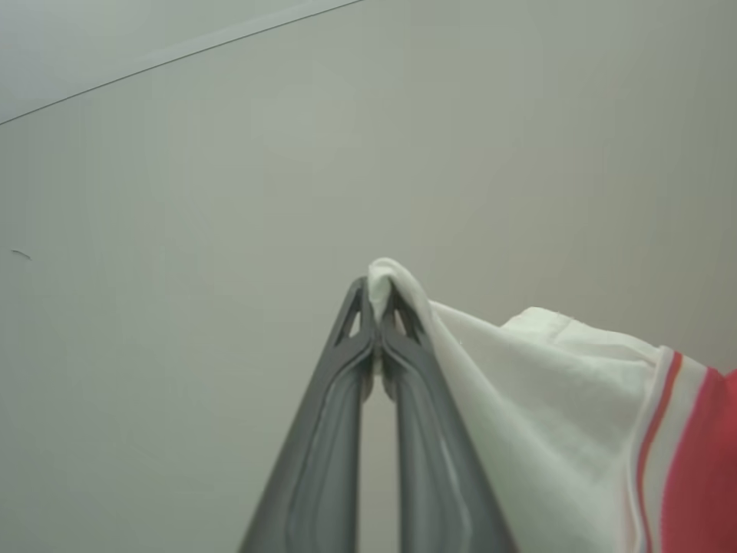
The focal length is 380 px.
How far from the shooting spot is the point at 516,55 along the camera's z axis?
300mm

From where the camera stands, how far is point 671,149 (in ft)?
1.006

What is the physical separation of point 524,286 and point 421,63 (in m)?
0.204

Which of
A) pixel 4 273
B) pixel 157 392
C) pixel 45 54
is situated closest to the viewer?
pixel 157 392

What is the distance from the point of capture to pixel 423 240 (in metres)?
0.264

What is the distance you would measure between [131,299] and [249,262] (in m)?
0.087

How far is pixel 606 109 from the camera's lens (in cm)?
28.5

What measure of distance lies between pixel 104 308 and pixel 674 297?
17.34 inches

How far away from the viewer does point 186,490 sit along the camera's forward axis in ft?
0.806

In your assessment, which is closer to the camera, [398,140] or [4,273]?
[398,140]

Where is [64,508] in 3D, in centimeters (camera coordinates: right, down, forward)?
(-20.5, 15.7, 24.2)

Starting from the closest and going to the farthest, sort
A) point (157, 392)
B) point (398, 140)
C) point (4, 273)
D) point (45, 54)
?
point (157, 392) → point (398, 140) → point (4, 273) → point (45, 54)

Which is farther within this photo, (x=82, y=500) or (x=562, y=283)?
(x=562, y=283)

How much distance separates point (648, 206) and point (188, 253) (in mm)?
348

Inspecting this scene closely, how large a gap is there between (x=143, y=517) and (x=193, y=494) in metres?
0.038

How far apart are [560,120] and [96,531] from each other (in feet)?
1.451

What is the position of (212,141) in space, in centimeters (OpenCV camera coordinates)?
(-12.0, -10.4, 28.1)

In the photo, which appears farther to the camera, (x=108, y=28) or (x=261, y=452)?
(x=108, y=28)

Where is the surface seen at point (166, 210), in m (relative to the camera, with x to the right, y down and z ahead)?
(-0.145, -0.048, 0.264)

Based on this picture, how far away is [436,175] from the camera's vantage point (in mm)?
270

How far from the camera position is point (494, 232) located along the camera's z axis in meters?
0.288

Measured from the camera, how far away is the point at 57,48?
0.345 metres

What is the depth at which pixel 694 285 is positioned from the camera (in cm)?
31.0
